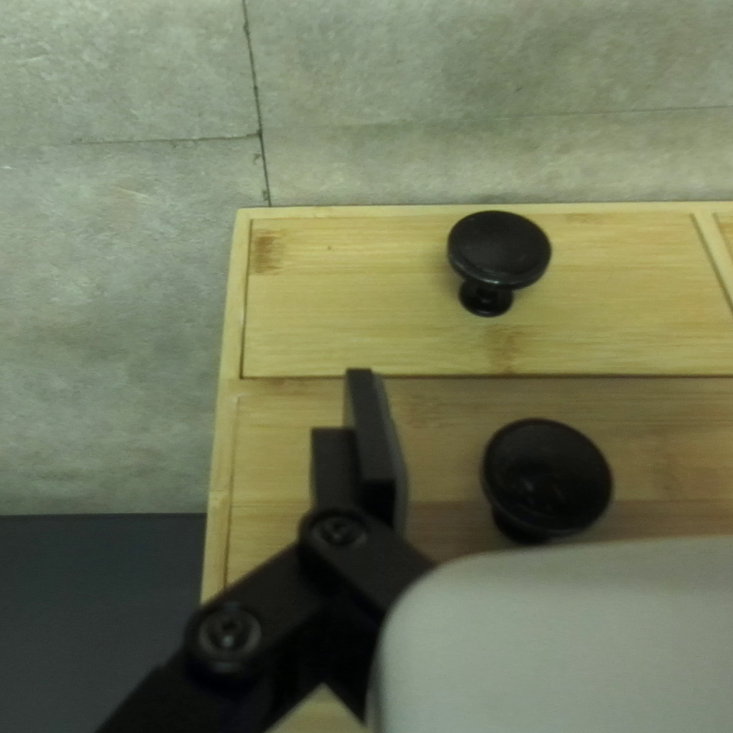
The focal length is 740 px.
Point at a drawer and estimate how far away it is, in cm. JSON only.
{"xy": [352, 284], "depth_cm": 24.5}
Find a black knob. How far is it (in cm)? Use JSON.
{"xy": [499, 248], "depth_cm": 22.3}
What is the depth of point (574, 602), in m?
0.075
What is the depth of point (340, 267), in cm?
25.0
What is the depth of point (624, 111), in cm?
23.7
